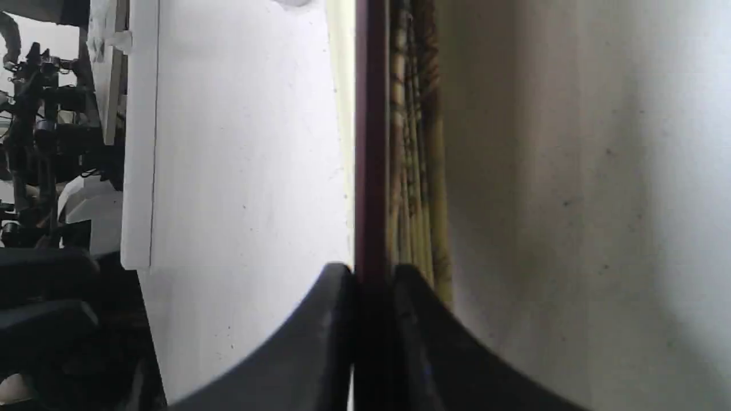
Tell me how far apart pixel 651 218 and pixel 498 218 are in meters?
0.051

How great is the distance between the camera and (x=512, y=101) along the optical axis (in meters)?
0.162

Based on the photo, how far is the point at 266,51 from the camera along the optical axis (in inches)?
14.24

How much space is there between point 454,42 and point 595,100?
6.6cm

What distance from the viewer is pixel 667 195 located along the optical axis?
119 millimetres

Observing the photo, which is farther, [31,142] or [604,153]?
[31,142]

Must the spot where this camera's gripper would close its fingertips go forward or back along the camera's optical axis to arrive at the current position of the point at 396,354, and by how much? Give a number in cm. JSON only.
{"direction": "back", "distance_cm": 2.2}

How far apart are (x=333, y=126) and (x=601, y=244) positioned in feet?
0.541

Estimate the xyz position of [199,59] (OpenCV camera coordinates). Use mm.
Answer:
(-180, -122, 543)

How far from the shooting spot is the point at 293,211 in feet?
1.037

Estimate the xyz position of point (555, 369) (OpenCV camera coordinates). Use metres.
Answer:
(0.050, 0.053, 0.145)

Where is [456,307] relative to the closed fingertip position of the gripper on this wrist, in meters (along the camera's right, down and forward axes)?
(0.029, 0.016, 0.064)

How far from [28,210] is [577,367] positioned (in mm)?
2105

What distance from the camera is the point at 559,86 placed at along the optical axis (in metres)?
0.145

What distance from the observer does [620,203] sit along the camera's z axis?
0.129 meters

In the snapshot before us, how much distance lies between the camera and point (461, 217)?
0.182 m

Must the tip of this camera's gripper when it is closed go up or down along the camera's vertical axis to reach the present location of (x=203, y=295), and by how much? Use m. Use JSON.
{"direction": "down", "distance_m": 0.084}

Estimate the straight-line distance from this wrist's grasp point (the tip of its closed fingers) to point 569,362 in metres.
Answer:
0.060

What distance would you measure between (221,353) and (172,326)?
0.704 feet

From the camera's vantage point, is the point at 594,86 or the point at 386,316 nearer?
the point at 386,316

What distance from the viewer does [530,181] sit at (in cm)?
15.5

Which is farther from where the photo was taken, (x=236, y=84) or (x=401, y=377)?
(x=236, y=84)

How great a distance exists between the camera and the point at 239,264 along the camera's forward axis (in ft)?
1.330

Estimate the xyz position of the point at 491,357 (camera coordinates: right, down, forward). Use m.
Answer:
(0.017, 0.027, 0.078)

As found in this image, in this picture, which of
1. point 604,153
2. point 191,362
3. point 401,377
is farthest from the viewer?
point 191,362

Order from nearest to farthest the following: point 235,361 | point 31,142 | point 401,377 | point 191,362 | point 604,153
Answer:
point 401,377 < point 604,153 < point 235,361 < point 191,362 < point 31,142

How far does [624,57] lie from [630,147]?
22mm
